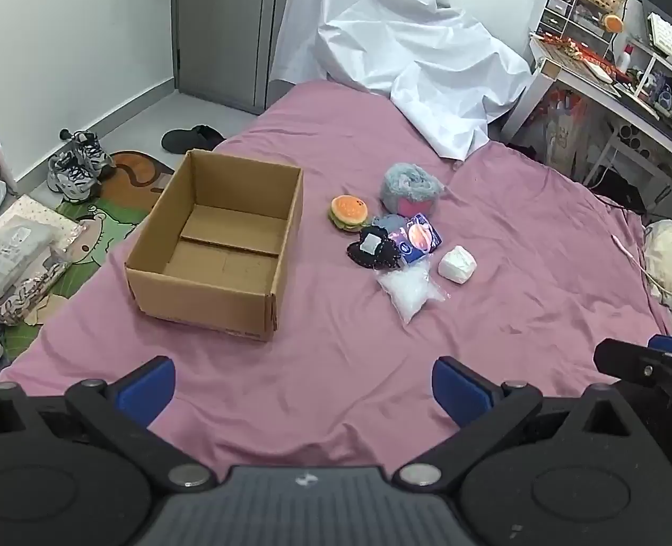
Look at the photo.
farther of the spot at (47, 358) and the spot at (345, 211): The spot at (345, 211)
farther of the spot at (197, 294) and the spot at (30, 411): The spot at (197, 294)
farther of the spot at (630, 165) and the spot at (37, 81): The spot at (630, 165)
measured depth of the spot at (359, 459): 34.5 cm
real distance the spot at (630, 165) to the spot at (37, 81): 201.3 cm
